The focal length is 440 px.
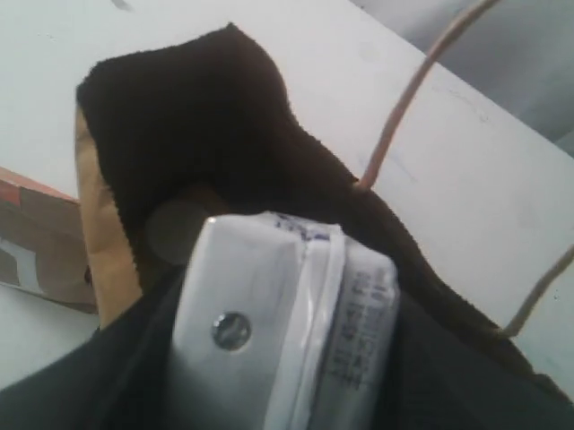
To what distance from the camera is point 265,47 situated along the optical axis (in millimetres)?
528

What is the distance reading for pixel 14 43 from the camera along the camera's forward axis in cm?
45.5

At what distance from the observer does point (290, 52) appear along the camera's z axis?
53.5cm

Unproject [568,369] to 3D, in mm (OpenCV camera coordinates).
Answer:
(272, 168, 429)

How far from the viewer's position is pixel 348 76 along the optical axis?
538 millimetres

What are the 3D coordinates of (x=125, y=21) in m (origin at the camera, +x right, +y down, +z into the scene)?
(-0.180, -0.194, 0.498)

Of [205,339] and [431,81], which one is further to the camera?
[431,81]

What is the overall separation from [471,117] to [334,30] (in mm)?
205

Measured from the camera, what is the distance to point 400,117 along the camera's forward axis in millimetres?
526

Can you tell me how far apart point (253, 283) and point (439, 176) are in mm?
450

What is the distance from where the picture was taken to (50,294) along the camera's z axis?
11.56 inches

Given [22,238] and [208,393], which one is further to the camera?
[22,238]

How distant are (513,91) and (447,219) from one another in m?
0.277

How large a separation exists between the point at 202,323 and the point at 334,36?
0.531 m

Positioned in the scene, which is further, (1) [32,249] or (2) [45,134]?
(2) [45,134]

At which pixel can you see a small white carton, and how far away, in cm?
(269, 296), 9.1 cm

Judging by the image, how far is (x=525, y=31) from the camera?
0.572 m

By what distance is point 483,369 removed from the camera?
7.7 centimetres
